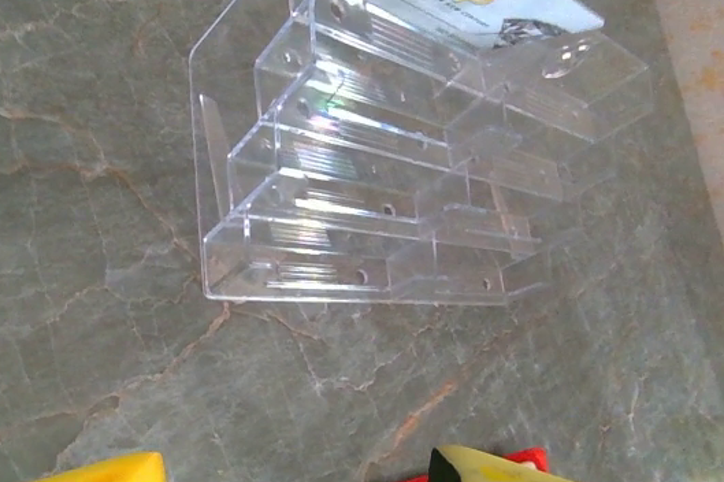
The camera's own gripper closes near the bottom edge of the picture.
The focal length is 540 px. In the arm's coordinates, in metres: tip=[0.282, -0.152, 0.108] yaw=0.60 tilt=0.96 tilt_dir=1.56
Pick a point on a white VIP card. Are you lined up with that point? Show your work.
White VIP card: at (472, 8)
Where the gripper would land if it went straight down: (102, 459)
Offset right in the picture: about 0.097 m
Offset up in the picture: about 0.159 m
Picture right, in the arm's axes = (cos(yaw), sin(yaw)) = (cos(0.60), sin(0.60)) = (0.825, 0.565)
Picture up, in the arm's axes = (-sin(yaw), cos(yaw)) = (-0.565, 0.825)
Move = offset right * picture right + offset up * picture up = 0.097 * (0.825, 0.565) + 0.159 * (-0.565, 0.825) = (-0.010, 0.186) m
Goal = tip + move = (0.282, -0.152) + (-0.010, 0.186) = (0.272, 0.034) m
Length of the move = sqrt((-0.010)^2 + 0.186^2) = 0.186 m
Lined up (within 0.02 m)? 0.186 >= 0.02, so no
